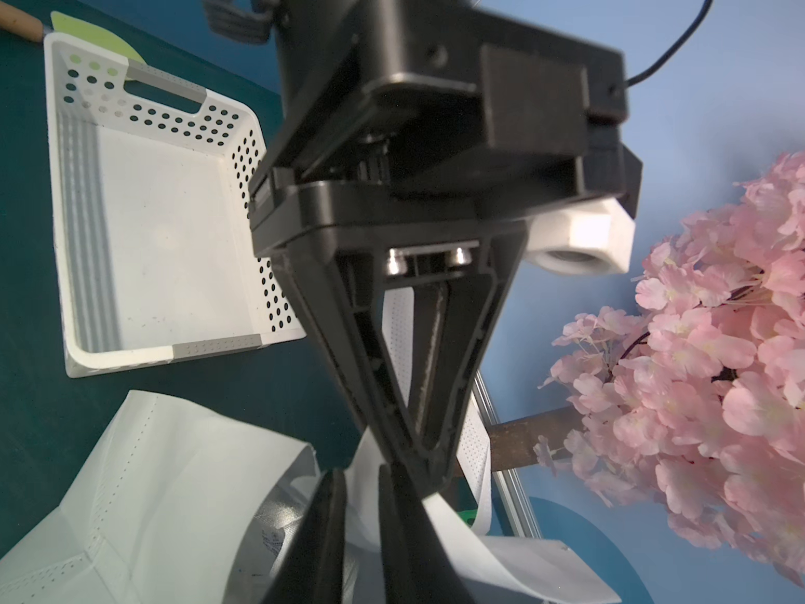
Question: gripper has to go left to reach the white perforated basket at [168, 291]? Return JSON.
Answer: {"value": true}

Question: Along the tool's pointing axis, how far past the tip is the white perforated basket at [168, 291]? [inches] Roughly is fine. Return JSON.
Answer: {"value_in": 11}

